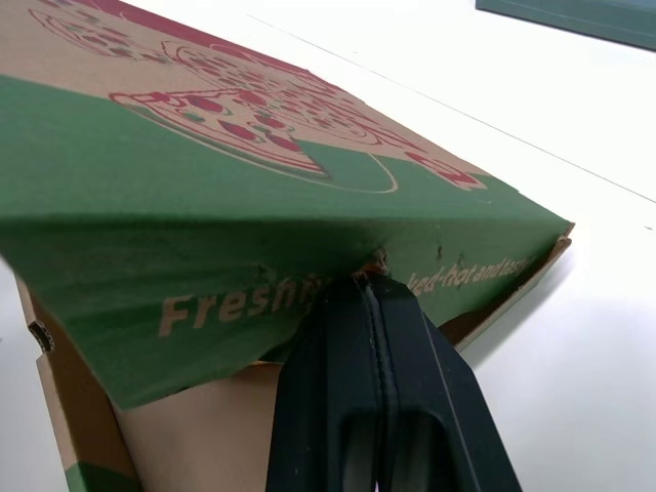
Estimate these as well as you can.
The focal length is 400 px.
Input: Depth-wise, the spot at (320,150) or the spot at (66,401): which comes first?
Output: The spot at (320,150)
Input: Determine whether the spot at (87,46) is positioned at a distance of less than 14 centimetres from the camera.
Output: Yes
Input: is the camera less than 20 centimetres away from the spot at (250,343)
Output: Yes
